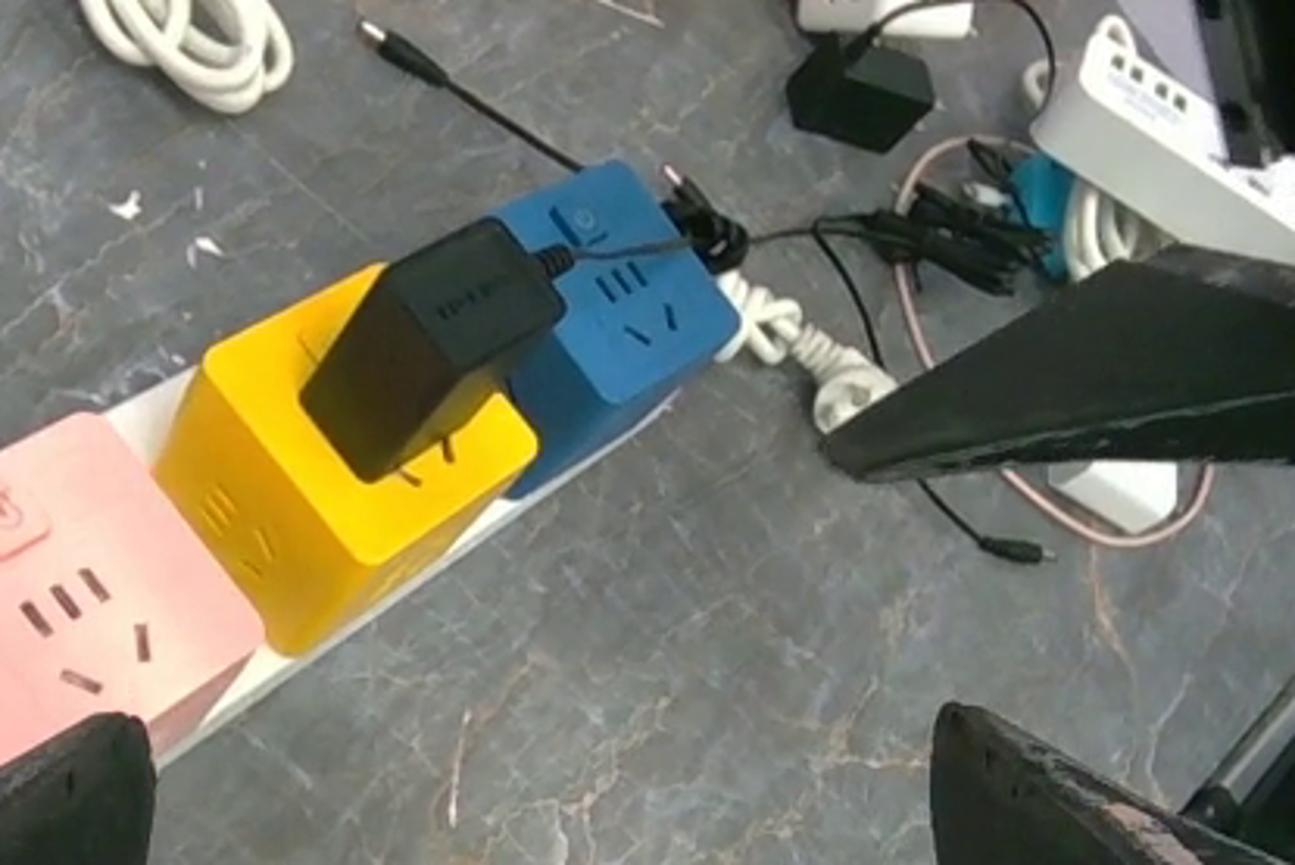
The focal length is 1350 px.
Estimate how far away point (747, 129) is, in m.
0.544
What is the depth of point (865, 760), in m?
0.439
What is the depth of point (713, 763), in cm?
41.1
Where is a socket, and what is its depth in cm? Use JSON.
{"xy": [635, 338], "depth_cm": 34.5}
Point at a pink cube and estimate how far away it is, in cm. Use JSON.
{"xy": [39, 610], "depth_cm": 24.6}
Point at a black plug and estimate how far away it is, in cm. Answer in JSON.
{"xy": [460, 301], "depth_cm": 25.8}
